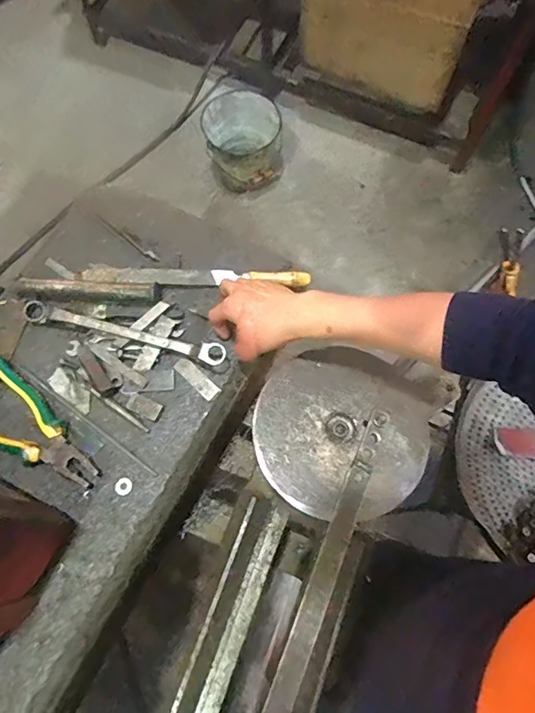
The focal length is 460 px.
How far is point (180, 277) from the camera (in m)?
0.573
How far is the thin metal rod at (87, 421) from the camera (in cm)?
53.3
